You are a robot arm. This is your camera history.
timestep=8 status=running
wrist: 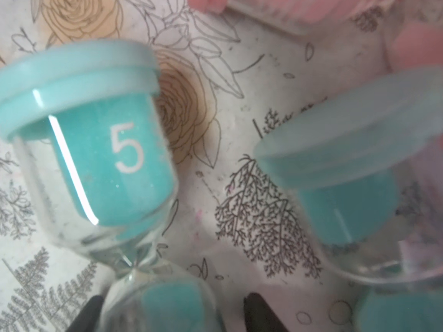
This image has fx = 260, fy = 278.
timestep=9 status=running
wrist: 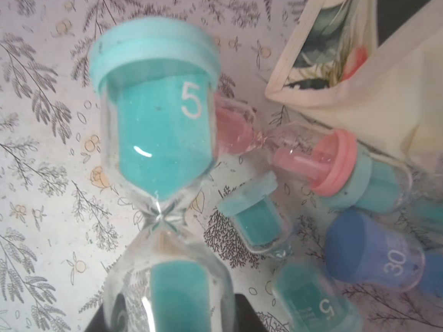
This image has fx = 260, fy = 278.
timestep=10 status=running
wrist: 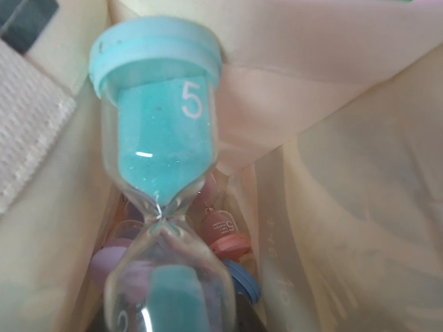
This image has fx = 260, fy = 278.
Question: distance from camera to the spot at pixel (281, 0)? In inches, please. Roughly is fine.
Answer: 3

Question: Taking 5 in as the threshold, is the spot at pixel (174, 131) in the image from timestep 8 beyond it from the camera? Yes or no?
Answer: no

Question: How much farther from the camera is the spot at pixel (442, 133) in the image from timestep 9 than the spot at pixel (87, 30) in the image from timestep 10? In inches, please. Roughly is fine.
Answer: 5

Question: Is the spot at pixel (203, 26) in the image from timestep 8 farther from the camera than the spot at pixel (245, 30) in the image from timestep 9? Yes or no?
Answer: no

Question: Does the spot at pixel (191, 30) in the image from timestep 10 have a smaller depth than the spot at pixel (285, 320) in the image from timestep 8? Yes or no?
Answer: yes

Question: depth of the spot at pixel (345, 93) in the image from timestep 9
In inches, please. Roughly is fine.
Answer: 7

